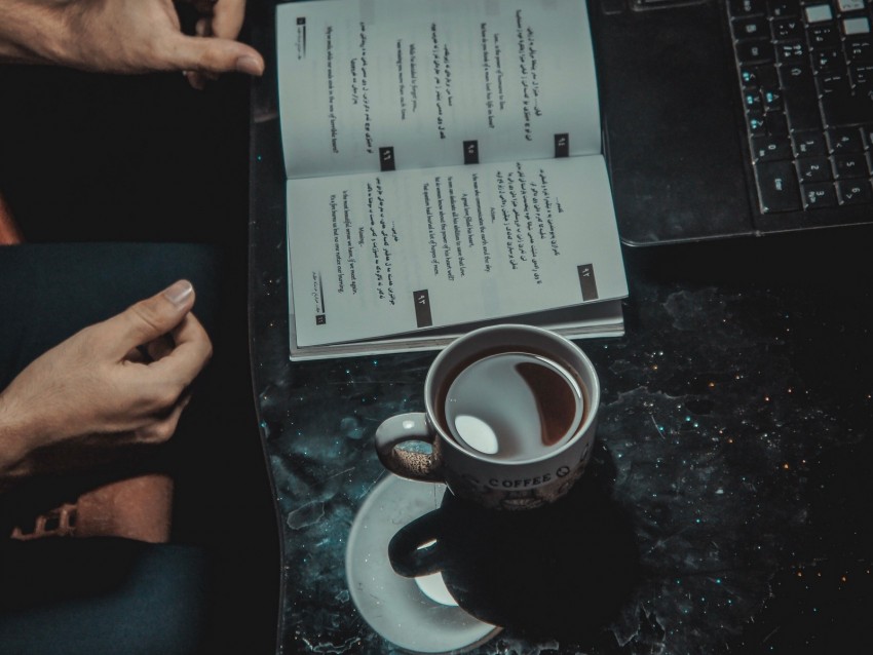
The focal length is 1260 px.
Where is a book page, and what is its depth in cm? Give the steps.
Position in the image: (450, 245)
Edges: (290, 267), (613, 227)
Apparent span = √((613 − 290)² + (267 − 227)²) = 325 px
Physical span ≈ 19.1 cm
Depth = focal length × physical span ÷ apparent span = 1260 × 19.1 ÷ 325 = 74.0 cm
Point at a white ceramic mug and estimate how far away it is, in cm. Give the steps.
Position in the image: (488, 464)
Edges: (383, 464), (599, 384)
Apparent span = √((599 − 383)² + (464 − 384)²) = 230 px
Physical span ≈ 11.5 cm
Depth = focal length × physical span ÷ apparent span = 1260 × 11.5 ÷ 230 = 63.0 cm
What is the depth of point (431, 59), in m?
0.766
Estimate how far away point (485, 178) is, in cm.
75.7
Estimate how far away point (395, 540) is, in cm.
67.4
